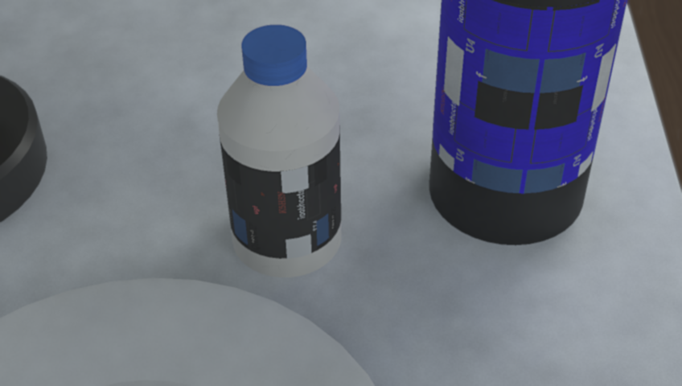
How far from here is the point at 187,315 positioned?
523mm

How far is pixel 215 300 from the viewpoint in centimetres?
52.6

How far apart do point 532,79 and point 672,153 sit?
145.6 cm

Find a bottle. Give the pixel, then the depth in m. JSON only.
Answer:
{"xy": [281, 157], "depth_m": 0.496}

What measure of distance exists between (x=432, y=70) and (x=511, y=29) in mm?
206

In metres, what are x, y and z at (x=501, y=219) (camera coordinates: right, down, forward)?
(0.085, 0.014, 0.559)

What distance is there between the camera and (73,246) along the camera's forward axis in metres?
0.575

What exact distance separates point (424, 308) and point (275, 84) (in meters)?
0.143

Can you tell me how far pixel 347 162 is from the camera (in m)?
0.620

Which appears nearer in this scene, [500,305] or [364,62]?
[500,305]

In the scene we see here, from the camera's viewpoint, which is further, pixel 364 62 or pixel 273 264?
pixel 364 62

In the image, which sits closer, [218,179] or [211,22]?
[218,179]

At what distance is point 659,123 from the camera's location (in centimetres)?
64.1

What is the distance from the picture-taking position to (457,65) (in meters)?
0.510

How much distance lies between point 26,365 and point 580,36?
302 millimetres

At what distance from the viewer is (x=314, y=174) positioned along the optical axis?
1.679 ft

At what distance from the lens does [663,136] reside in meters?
0.634

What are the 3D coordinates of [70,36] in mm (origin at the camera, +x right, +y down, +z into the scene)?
(-182, -105, 710)
